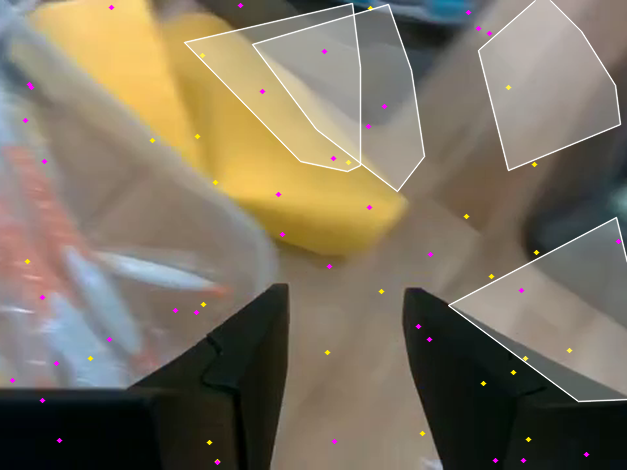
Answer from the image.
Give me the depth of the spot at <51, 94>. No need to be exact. 241 millimetres
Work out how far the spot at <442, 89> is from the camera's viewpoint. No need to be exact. 289 millimetres
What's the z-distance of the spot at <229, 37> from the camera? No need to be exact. 276 millimetres
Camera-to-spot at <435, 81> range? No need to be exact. 290 millimetres
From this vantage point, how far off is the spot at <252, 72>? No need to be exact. 271 millimetres
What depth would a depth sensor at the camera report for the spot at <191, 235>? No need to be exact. 240 millimetres
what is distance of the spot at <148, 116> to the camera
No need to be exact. 218 millimetres
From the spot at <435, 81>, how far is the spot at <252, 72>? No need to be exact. 124 millimetres
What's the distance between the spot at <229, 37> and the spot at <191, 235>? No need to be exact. 135 millimetres
